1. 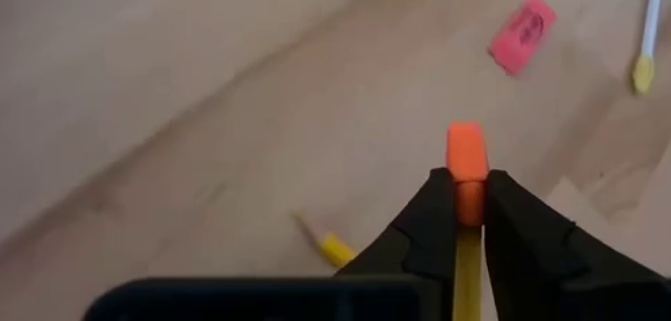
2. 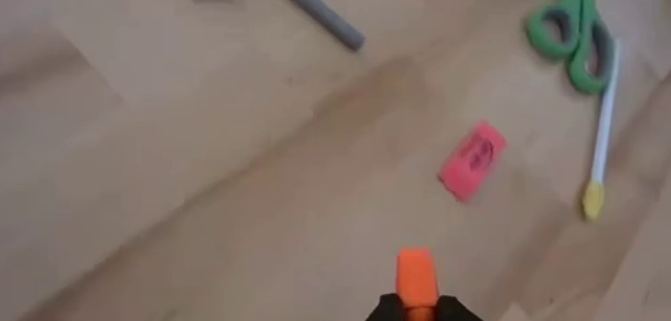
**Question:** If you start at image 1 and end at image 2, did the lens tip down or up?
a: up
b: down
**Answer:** a

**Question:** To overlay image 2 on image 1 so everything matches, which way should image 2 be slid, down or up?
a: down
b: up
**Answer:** b

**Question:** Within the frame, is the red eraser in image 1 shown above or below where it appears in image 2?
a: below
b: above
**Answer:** b

